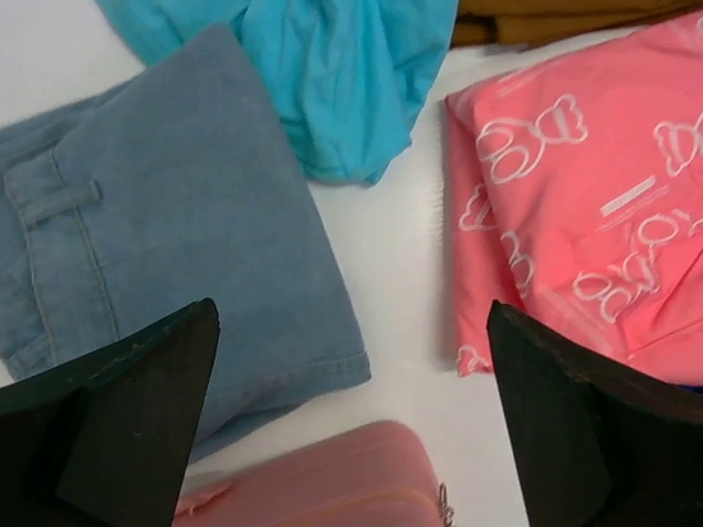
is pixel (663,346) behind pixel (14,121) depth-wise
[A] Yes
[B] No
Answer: B
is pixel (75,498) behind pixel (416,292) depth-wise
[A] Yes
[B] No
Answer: B
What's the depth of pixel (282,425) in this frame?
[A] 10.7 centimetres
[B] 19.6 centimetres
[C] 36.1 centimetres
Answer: C
